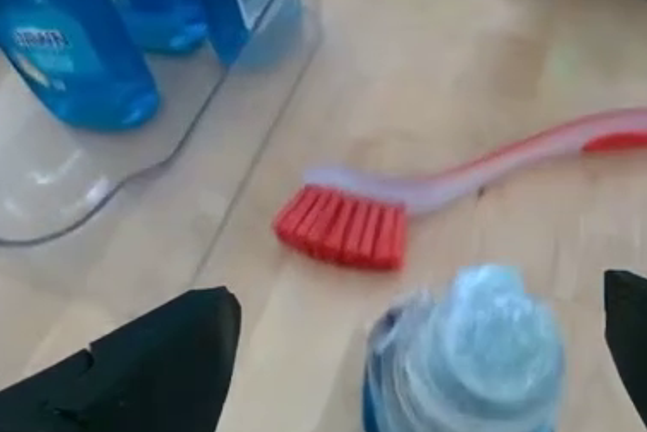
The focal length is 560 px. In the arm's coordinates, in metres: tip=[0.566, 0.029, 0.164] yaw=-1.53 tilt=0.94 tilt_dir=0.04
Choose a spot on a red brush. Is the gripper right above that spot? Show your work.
Red brush: at (497, 174)
Where the gripper would land: (414, 295)
Error right in the picture ≈ 0.061 m
Error up in the picture ≈ 0.132 m
Picture right, in the arm's axes = (cos(yaw), sin(yaw)) = (cos(-1.53), sin(-1.53)) = (0.041, -0.999)
Picture up, in the arm's axes = (-sin(yaw), cos(yaw)) = (0.999, 0.041)
Move = error right × picture right + error up × picture up = 0.061 × (0.041, -0.999) + 0.132 × (0.999, 0.041) = (0.134, -0.056) m
Target = tip + move = (0.566, 0.029) + (0.134, -0.056) = (0.700, -0.027) m
Distance to move = √(0.134² + (-0.056)²) = 0.145 m
Lined up (within 0.02 m)? 0.145 ≥ 0.02, so no
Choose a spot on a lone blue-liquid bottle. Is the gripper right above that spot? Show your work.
Lone blue-liquid bottle: at (462, 381)
Where the gripper would land: (414, 295)
Error right in the picture ≈ 0.008 m
Error up in the picture ≈ -0.017 m
Picture right, in the arm's axes = (cos(yaw), sin(yaw)) = (cos(-1.53), sin(-1.53)) = (0.041, -0.999)
Picture up, in the arm's axes = (-sin(yaw), cos(yaw)) = (0.999, 0.041)
Move = error right × picture right + error up × picture up = 0.008 × (0.041, -0.999) + (-0.017) × (0.999, 0.041) = (-0.017, -0.009) m
Target = tip + move = (0.566, 0.029) + (-0.017, -0.009) = (0.549, 0.020) m
Distance to move = √((-0.017)² + (-0.009)²) = 0.019 m
Lined up (within 0.02 m)? 0.019 < 0.02, so yes
